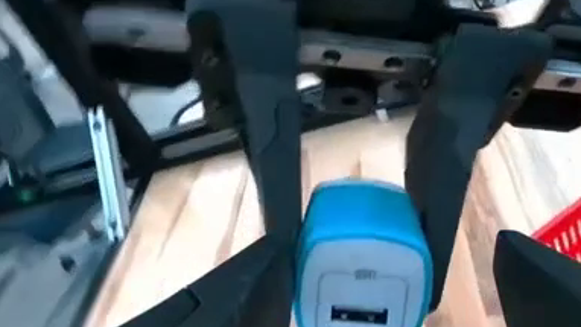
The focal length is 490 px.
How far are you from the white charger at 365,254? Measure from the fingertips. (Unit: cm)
1.1
